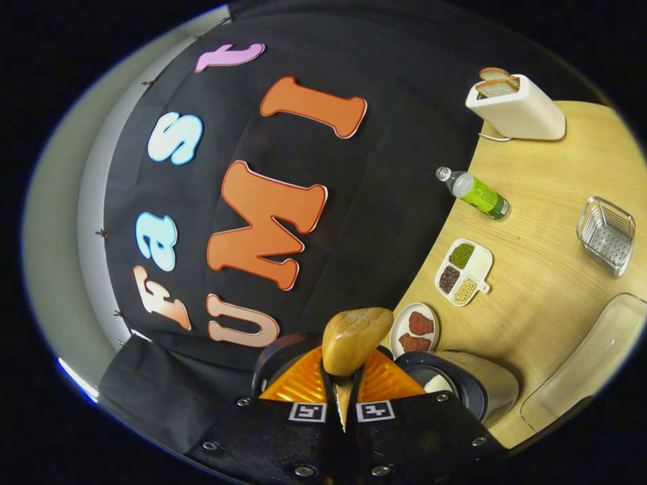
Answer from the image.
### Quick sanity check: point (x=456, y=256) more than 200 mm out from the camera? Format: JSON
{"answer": true}

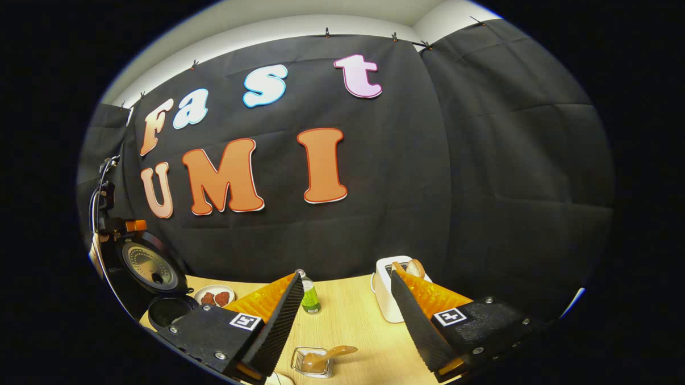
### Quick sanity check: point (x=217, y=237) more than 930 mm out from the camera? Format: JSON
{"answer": false}

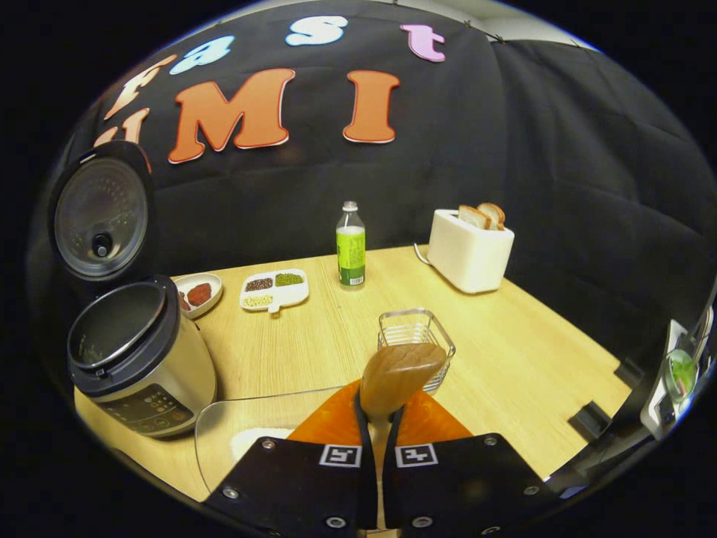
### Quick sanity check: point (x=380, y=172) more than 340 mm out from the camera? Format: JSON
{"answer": true}

